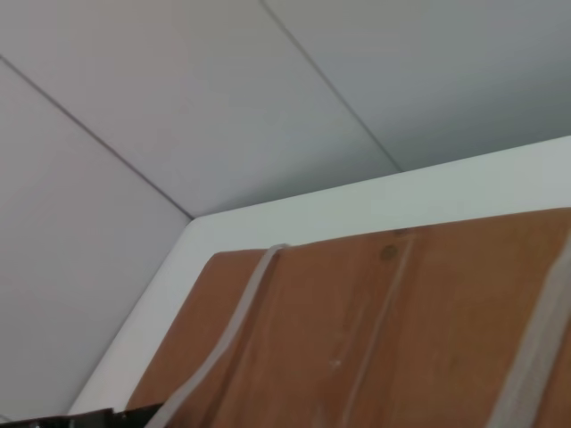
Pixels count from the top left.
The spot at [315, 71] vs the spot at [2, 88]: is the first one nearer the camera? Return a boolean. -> True
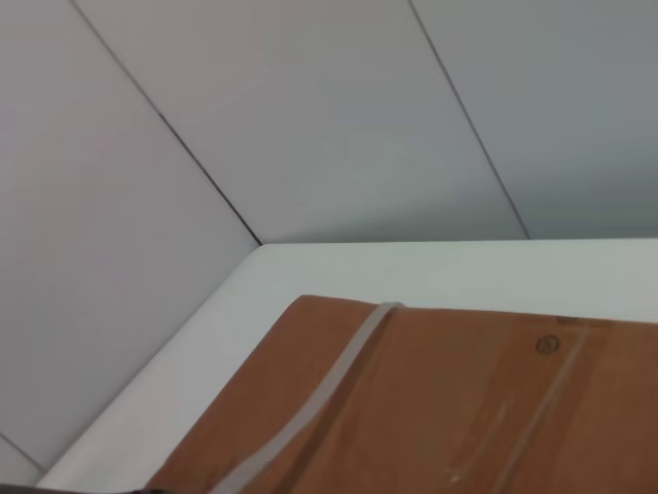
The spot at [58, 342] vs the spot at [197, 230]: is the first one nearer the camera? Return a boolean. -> True
